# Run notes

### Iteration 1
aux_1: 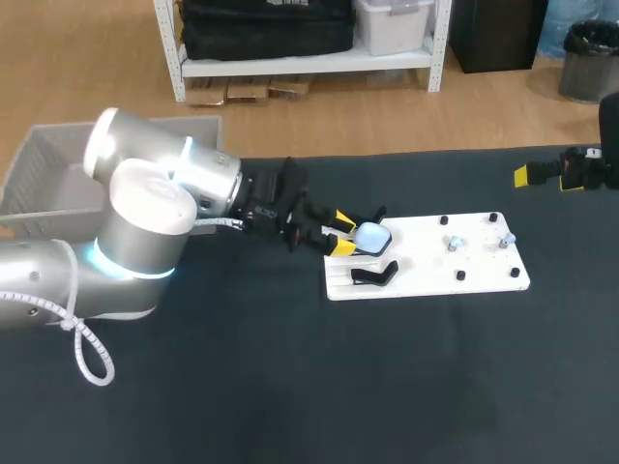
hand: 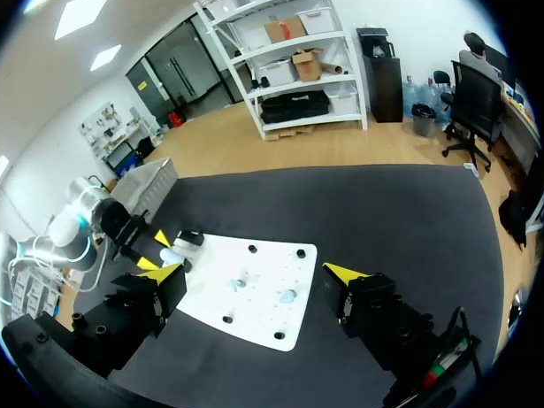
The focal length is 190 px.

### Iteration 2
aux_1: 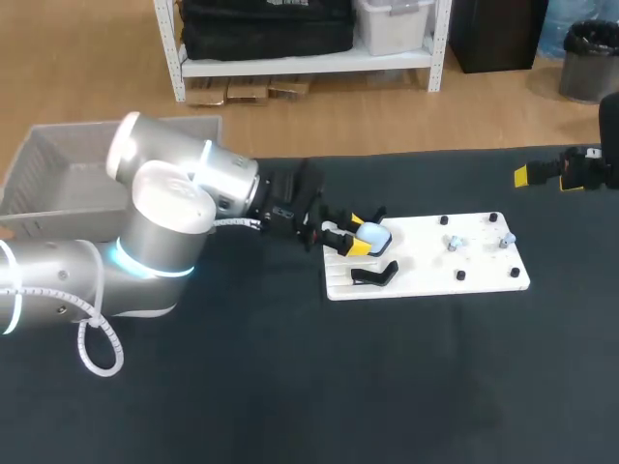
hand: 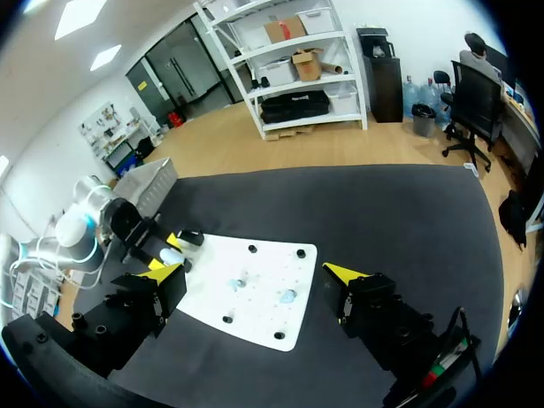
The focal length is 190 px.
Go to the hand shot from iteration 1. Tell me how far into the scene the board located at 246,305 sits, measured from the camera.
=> 0.24 m
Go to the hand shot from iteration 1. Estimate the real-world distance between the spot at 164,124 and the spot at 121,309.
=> 5.56 m
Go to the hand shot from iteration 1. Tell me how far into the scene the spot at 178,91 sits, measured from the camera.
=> 3.38 m
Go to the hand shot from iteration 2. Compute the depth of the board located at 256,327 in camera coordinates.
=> 0.22 m
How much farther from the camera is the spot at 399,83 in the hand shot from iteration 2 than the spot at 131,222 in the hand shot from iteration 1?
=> 0.89 m
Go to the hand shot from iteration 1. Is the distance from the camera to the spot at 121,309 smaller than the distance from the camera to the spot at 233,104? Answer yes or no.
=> Yes
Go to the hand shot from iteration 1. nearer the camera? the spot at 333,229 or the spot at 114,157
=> The spot at 333,229
